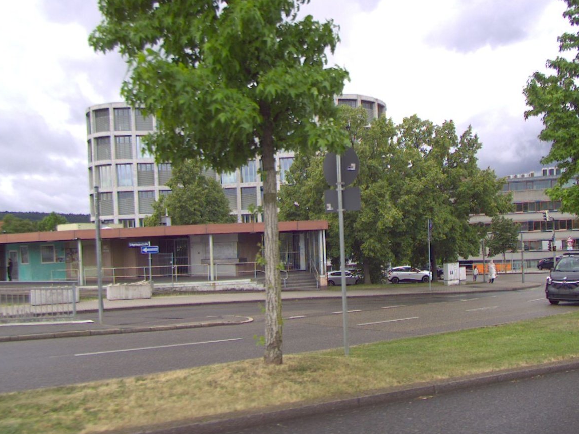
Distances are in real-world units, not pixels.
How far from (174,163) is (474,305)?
581 inches

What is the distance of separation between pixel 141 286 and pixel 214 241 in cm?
855

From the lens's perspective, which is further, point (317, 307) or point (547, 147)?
point (317, 307)

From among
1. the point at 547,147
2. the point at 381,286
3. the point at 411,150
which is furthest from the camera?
the point at 411,150

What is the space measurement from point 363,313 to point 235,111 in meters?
11.9

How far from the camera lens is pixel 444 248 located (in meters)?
38.0

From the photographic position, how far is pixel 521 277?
120ft

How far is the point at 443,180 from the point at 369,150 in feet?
20.7

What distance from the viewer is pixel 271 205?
5732 mm

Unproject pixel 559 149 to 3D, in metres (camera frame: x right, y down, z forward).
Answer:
(6.14, -1.48, 11.38)

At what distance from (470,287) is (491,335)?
71.2ft

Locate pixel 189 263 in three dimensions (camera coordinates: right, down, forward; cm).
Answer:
(-635, 282, 3117)

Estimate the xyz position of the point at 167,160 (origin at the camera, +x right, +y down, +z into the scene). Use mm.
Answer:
(-1464, -645, 5955)

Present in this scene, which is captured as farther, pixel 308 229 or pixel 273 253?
pixel 308 229

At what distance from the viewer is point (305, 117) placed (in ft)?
17.2

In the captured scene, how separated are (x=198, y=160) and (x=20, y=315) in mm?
8782

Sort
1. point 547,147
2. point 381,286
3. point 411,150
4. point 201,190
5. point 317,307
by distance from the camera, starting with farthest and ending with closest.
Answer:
point 201,190
point 411,150
point 381,286
point 317,307
point 547,147

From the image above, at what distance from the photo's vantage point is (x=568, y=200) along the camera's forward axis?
11.1 metres

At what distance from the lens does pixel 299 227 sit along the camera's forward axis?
33877 mm

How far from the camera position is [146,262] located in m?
31.6

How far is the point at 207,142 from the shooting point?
5895 mm

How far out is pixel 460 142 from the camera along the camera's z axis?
1386 inches

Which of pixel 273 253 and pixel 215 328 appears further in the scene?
pixel 215 328
